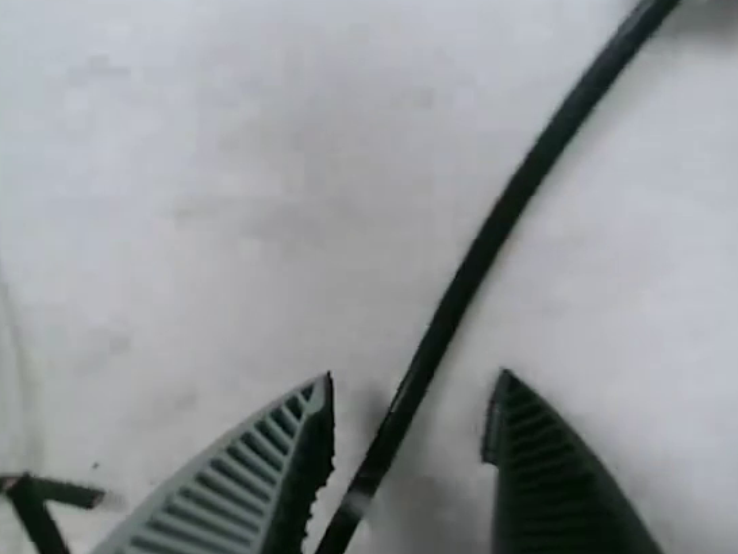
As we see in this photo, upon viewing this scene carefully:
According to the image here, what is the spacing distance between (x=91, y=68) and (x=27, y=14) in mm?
19

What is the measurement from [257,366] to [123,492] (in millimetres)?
49

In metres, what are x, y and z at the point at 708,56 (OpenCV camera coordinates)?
(0.057, -0.037, 0.103)

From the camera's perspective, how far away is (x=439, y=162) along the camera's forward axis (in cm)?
11.7

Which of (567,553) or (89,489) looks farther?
(89,489)

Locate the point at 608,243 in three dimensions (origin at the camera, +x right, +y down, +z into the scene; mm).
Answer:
(44, -6, 112)

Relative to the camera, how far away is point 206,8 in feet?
0.402

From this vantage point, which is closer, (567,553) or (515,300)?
(567,553)

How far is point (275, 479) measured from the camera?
9.2 cm

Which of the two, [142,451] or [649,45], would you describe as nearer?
[649,45]

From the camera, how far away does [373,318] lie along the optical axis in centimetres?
12.5

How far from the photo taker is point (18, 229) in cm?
14.1

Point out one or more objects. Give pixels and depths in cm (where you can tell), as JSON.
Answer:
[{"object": "counter", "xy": [207, 161], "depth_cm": 12.8}, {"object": "black cord", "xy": [504, 215]}]

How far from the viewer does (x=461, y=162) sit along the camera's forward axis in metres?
0.116

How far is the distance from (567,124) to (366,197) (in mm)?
39

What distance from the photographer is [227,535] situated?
8.3 cm

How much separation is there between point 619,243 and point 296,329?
0.066 m

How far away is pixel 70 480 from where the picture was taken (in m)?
0.150
